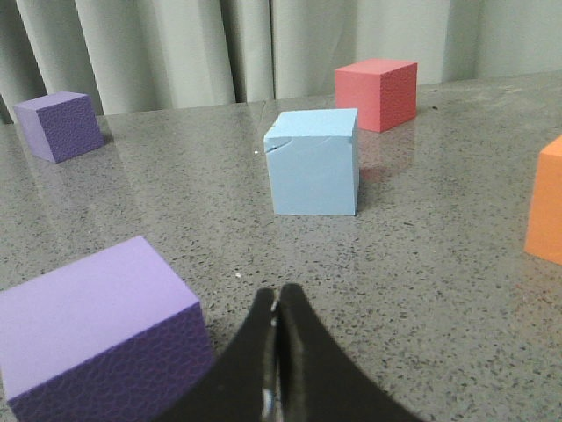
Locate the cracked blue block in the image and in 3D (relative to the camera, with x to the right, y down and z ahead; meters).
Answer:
(313, 162), at (0.024, -0.027, 0.297)

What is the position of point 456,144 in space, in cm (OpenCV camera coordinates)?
(16.3, -5.2, 39.9)

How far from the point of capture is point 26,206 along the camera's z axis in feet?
1.257

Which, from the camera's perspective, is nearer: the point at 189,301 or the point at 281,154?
the point at 189,301

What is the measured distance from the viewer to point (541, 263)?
0.784 feet

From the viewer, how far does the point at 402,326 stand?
0.686ft

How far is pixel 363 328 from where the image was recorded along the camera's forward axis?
21.1 cm

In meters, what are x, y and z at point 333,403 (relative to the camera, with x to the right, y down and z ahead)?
(0.008, 0.031, 0.066)

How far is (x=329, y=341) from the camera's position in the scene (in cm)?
8.6

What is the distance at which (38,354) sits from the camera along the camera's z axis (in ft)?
0.450

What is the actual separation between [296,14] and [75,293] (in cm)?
49.3

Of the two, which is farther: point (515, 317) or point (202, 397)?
point (515, 317)

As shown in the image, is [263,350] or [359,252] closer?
[263,350]

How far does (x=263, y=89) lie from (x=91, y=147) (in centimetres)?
24.3

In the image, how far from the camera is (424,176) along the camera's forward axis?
35.0 centimetres

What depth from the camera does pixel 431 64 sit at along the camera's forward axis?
0.588 meters

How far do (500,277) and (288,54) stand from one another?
438mm

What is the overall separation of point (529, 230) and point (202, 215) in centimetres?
21.7
